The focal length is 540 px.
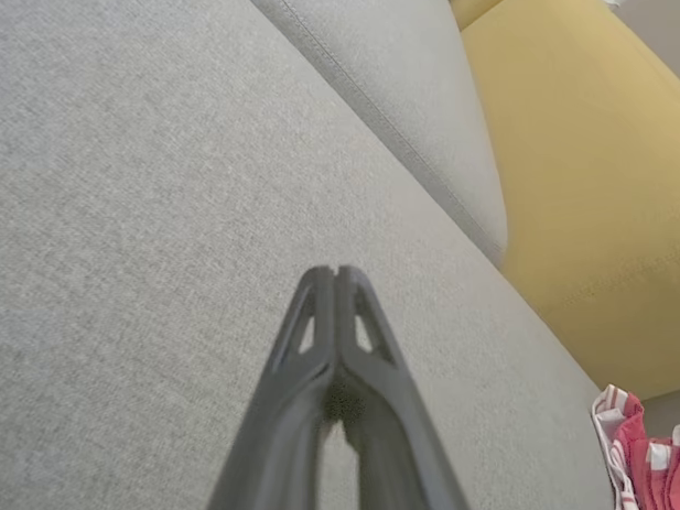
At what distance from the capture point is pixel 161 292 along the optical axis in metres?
0.191

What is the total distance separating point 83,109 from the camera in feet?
0.656

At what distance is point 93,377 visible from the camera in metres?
0.161

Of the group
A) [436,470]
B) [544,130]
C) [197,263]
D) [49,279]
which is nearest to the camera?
[436,470]

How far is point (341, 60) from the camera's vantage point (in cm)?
59.3

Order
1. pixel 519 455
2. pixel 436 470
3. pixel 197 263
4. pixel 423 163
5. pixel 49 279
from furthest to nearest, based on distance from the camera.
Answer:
pixel 423 163, pixel 519 455, pixel 197 263, pixel 49 279, pixel 436 470

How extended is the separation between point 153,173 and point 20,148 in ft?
0.166

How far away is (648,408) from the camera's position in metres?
0.887

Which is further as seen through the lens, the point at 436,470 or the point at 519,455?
the point at 519,455

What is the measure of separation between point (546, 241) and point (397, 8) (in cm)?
41.6

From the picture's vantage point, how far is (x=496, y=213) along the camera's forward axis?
2.590ft

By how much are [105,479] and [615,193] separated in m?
0.812

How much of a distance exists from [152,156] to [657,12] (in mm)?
1798

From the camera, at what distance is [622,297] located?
73.3 cm

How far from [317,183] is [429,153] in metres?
0.395

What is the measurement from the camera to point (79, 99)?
0.201 meters

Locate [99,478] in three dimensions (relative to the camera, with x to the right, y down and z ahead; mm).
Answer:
(-68, 63, 152)

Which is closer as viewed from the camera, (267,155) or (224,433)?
(224,433)

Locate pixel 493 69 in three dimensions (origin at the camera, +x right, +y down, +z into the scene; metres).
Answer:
(0.370, -0.448, 1.288)

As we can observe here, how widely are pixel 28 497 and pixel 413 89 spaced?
634mm

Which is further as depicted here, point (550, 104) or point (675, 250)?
point (550, 104)

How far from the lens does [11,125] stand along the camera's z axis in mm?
174

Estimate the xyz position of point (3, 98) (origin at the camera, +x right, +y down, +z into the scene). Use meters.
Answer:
(-0.113, -0.053, 0.176)
